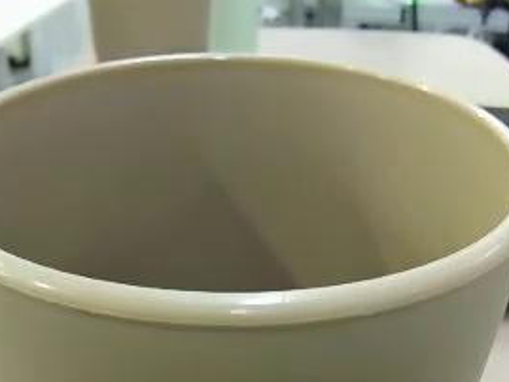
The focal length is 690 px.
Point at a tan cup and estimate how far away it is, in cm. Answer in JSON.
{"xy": [146, 14], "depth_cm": 41.7}
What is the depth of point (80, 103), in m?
0.11
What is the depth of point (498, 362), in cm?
32.8
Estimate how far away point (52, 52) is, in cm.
379.6
